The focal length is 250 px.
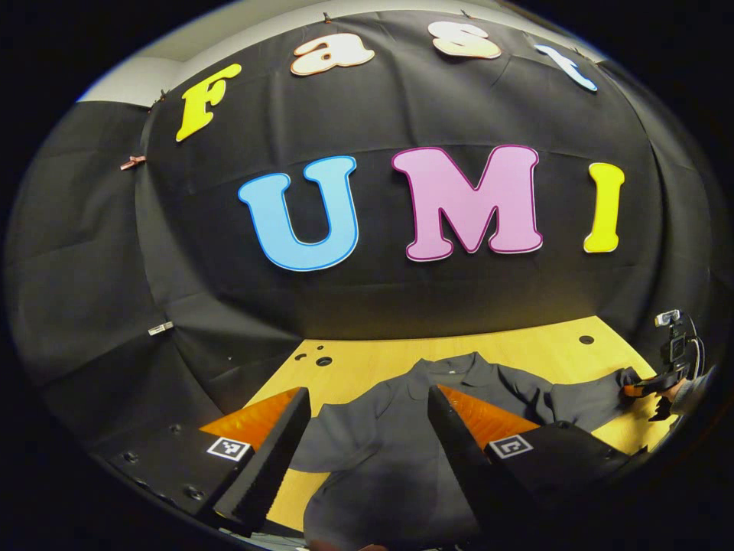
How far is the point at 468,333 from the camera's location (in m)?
0.720

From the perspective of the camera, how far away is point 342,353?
76.6cm

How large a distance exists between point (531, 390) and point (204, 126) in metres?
1.226

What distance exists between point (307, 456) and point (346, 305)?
0.494m

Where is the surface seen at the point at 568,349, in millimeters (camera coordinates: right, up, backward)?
(590, -240, -504)

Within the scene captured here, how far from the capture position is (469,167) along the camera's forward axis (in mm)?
486

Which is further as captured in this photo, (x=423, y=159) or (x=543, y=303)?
(x=543, y=303)

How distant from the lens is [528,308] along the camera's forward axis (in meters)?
0.624

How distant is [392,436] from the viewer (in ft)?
1.265

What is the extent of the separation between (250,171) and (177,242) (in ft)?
1.431

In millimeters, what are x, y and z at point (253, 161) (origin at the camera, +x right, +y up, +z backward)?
(-311, 356, -555)

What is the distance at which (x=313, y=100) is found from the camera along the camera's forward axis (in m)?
0.469

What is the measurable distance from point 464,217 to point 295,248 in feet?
1.455

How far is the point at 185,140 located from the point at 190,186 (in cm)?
20.5

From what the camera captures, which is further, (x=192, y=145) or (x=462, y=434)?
(x=192, y=145)

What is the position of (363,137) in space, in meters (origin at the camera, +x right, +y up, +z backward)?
(-0.008, 0.375, -0.501)

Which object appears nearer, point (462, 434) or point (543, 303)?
point (462, 434)

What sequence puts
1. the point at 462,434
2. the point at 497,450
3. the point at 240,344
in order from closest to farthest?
the point at 497,450 → the point at 462,434 → the point at 240,344

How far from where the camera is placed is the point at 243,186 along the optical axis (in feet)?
1.917

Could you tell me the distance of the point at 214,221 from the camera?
64.7cm

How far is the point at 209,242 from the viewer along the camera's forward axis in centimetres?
68.2

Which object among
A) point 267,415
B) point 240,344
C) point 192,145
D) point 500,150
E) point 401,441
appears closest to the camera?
point 267,415
